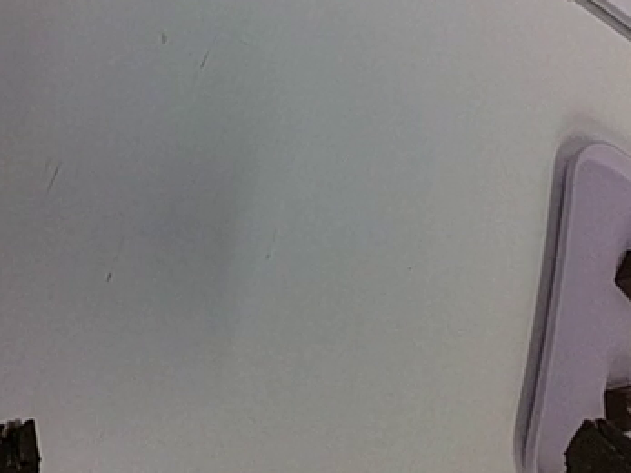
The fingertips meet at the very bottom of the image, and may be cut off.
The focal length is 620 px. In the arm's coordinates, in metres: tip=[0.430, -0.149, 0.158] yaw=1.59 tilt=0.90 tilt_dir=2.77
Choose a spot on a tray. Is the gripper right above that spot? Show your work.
Tray: at (566, 328)
Where the gripper would land: (136, 413)
Error right in the picture ≈ 0.224 m
Error up in the picture ≈ 0.036 m
Picture right, in the arm's axes = (cos(yaw), sin(yaw)) = (cos(1.59), sin(1.59)) = (-0.019, 1.000)
Picture up, in the arm's axes = (-sin(yaw), cos(yaw)) = (-1.000, -0.019)
Move = error right * picture right + error up * picture up = 0.224 * (-0.019, 1.000) + 0.036 * (-1.000, -0.019) = (-0.040, 0.223) m
Goal = tip + move = (0.430, -0.149) + (-0.040, 0.223) = (0.390, 0.074) m
Distance to move = sqrt((-0.040)^2 + 0.223^2) = 0.227 m
Lined up (within 0.02 m)? 0.227 >= 0.02, so no
